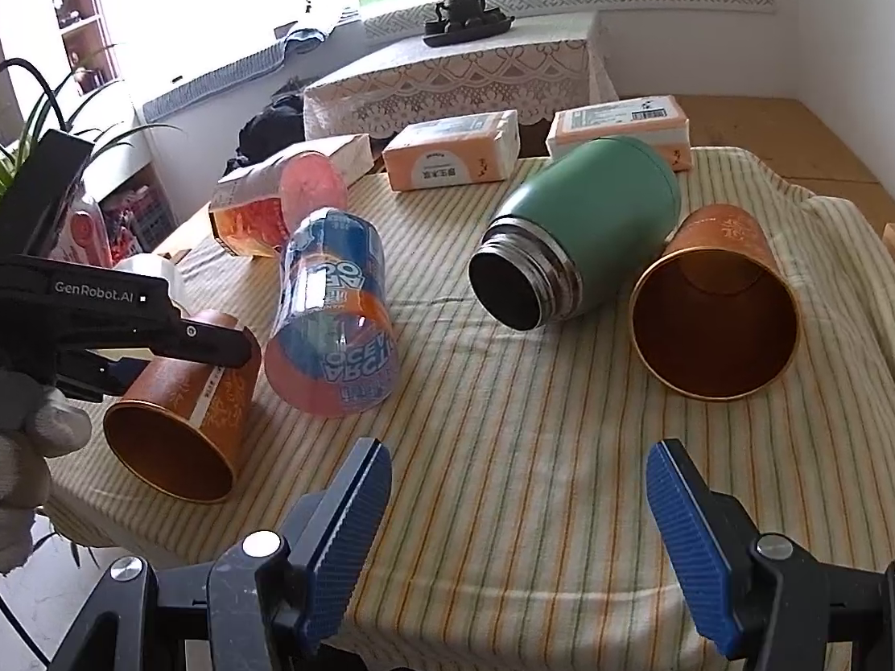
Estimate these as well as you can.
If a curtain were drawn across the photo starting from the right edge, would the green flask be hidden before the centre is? yes
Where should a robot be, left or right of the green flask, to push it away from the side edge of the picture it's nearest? right
